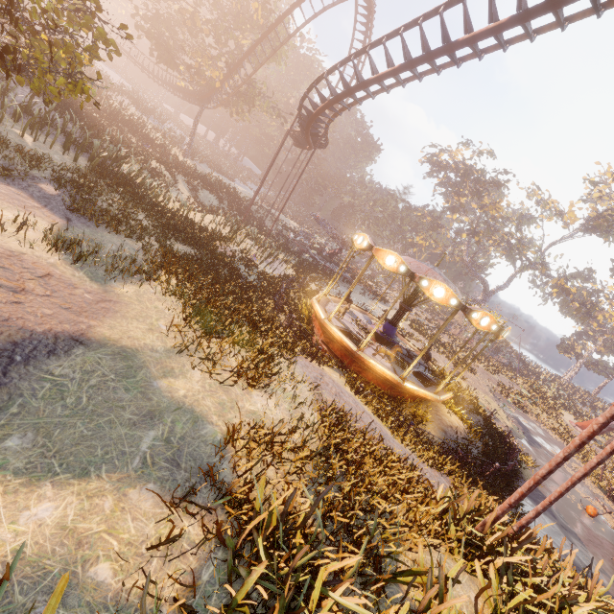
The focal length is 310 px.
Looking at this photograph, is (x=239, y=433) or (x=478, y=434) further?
(x=478, y=434)

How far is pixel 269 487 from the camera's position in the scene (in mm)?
4547

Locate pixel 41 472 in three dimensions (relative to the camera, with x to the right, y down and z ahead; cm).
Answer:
(-285, 178, 330)

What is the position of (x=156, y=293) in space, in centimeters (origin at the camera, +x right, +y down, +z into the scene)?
(-374, -35, 766)

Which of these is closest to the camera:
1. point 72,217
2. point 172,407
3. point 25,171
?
point 172,407

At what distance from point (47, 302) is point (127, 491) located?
3.79m

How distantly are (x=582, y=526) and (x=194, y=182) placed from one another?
3382 centimetres

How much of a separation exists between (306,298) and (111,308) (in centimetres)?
1404

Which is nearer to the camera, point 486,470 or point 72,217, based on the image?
point 72,217

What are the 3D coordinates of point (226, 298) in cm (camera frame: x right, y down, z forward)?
(-249, -25, 955)

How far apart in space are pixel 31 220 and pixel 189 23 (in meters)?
31.9

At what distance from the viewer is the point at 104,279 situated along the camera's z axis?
6.91m

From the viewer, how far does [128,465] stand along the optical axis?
151 inches

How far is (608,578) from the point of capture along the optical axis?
11375mm

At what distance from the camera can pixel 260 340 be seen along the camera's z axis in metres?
8.96

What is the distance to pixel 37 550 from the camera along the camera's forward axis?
2.80 meters

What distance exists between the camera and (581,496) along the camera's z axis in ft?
57.0

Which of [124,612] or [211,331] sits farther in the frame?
[211,331]

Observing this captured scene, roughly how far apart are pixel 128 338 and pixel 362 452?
5.16 m

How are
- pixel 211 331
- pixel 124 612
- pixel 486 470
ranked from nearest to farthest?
pixel 124 612 < pixel 211 331 < pixel 486 470

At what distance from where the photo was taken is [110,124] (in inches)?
939

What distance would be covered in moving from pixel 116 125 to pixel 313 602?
109 ft

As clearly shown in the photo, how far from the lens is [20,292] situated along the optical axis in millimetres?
5273
